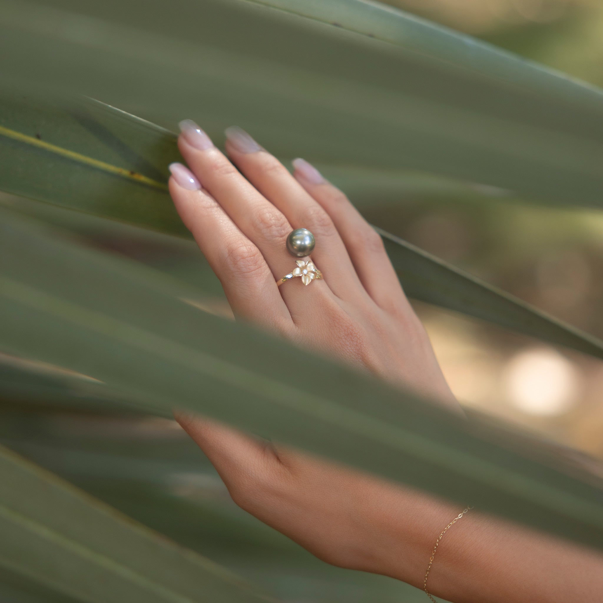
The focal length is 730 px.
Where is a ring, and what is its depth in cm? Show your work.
Position in the image: (303, 272)
Edges: (276, 281), (318, 269)
Span in pixels = √((318 - 276)² + (281 - 269)²) = 44 px
Real span ≈ 1.7 cm
Depth = focal length × real span / span in pixels = 730 × 1.7 / 44 = 28.2 cm
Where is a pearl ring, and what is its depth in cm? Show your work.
Position in the image: (301, 250)
Edges: (301, 228), (304, 284)
Span in pixels = √((304 - 301)² + (284 - 228)²) = 56 px
Real span ≈ 2.2 cm
Depth = focal length × real span / span in pixels = 730 × 2.2 / 56 = 28.7 cm
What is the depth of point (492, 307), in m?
0.281
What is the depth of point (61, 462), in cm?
35.1
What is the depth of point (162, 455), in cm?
36.2
